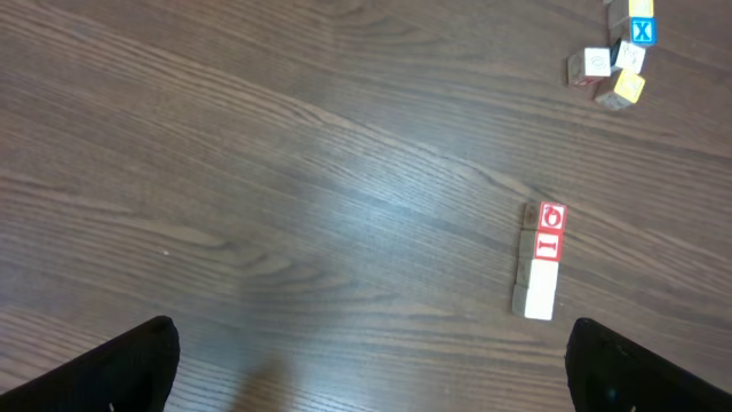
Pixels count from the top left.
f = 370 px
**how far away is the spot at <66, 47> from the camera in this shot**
It's about 0.361 m away.

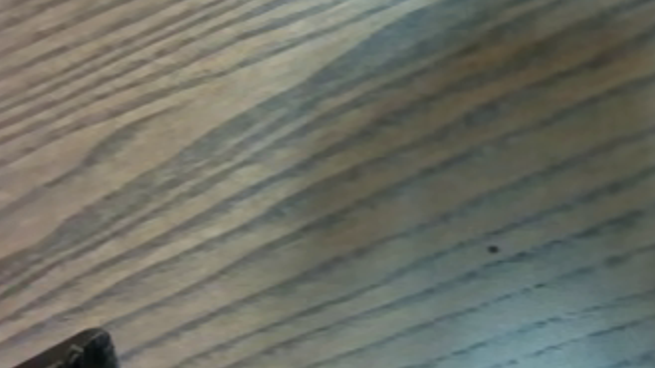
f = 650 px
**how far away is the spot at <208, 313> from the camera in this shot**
It's about 0.195 m away.

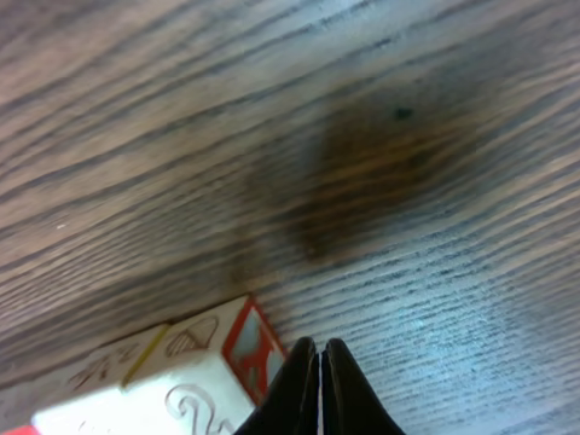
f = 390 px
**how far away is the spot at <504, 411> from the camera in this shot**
It's about 0.121 m away.

